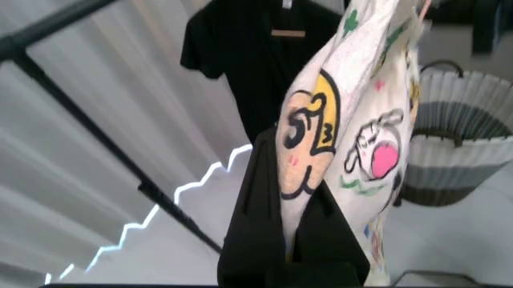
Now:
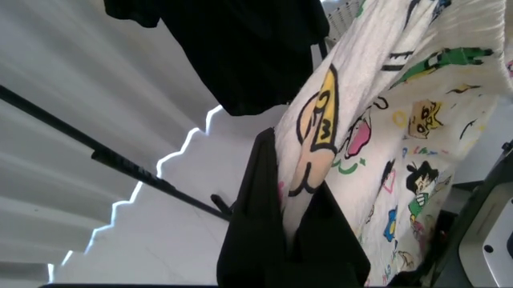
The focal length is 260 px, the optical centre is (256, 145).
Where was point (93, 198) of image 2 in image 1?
[108, 216]
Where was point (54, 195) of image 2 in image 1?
[75, 207]
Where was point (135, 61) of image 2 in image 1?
[181, 96]
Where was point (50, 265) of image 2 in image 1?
[48, 275]
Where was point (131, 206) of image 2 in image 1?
[142, 231]
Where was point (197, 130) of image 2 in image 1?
[220, 165]
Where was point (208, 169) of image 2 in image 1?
[224, 207]
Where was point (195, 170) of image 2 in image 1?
[212, 205]
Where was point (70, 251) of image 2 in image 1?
[72, 265]
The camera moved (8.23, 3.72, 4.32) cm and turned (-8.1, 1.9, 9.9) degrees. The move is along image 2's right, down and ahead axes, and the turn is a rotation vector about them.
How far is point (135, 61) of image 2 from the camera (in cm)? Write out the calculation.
Same point in image 1: (181, 96)
Lens distortion: small
Corrected for the turn = (181, 96) rotated by (8.1, -1.9, -9.9) degrees = (158, 71)
Disparity in x = 158 - 135 = 23 px
Pixels from centre = 158 - 256 = -98 px
Depth = (focal length * move right - pixels from centre * move ahead) / disparity = (260 * 8.23 - (-98) * 4.32) / 23 = (2139.8 - (-423.36)) / 23 = 2563.16 / 23 = 111.4 cm
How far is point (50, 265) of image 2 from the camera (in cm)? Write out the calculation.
Same point in image 1: (48, 275)
Lens distortion: too large to triangulate
Depth ~ 138.8 cm
